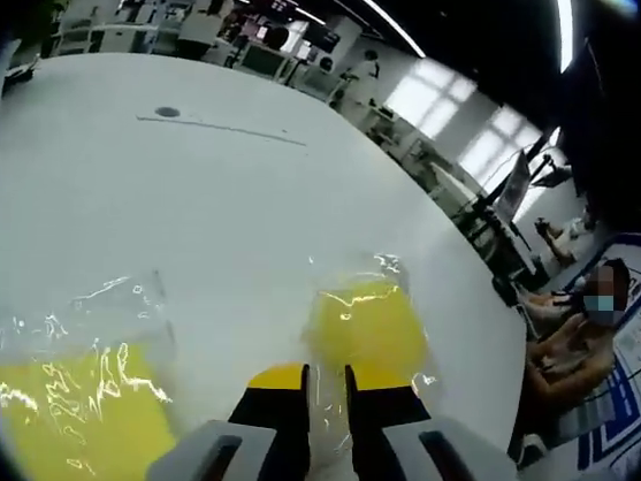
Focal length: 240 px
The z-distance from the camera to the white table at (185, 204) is 179mm.
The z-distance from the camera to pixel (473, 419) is 163mm.
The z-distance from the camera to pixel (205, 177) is 215mm.
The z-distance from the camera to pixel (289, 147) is 370mm.
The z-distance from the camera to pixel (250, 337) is 135mm.
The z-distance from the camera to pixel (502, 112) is 3190mm.
